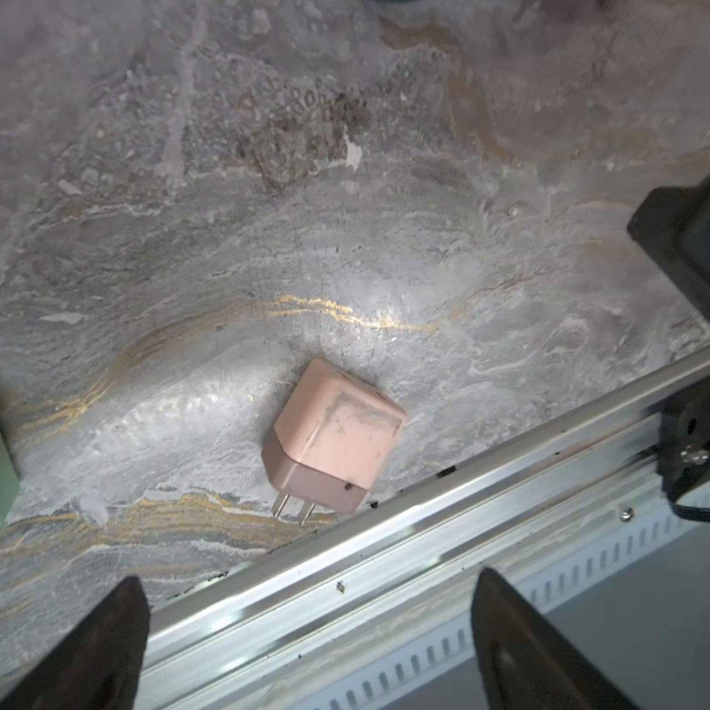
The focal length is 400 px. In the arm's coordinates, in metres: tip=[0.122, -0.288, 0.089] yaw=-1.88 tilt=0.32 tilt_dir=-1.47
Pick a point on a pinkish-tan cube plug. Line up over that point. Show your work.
Pinkish-tan cube plug: pixel (333, 435)
Going straight down, the gripper lands at: (259, 433)
Offset right in the image ≈ 0.023 m
Offset up in the image ≈ 0.006 m
Image right, in the arm's axes = (cos(yaw), sin(yaw)) = (cos(-1.88), sin(-1.88)) = (-0.304, -0.953)
Image up, in the arm's axes = (-sin(yaw), cos(yaw)) = (0.953, -0.304)
Move = offset right · image right + offset up · image up = 0.023 · (-0.304, -0.953) + 0.006 · (0.953, -0.304) = (-0.001, -0.024) m
Goal = tip + move = (0.122, -0.288) + (-0.001, -0.024) = (0.121, -0.312) m
Distance to move = √((-0.001)² + (-0.024)²) = 0.024 m
Lined up to begin with (within 0.02 m)? 0.024 ≥ 0.02, so no
